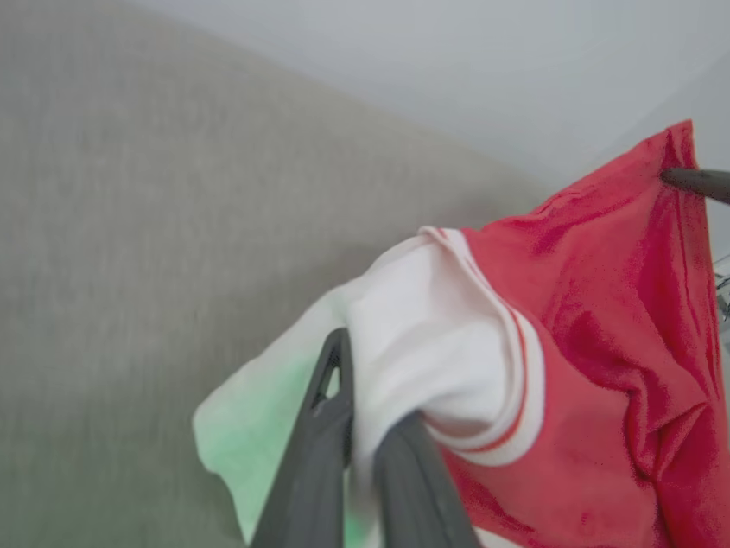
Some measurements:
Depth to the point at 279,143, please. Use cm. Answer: 27.3 cm
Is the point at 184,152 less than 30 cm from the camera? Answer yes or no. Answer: yes
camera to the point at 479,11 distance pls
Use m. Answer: 0.446 m
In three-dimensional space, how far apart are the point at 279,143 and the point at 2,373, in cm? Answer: 19.2 cm
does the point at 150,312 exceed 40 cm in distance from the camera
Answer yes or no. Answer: no
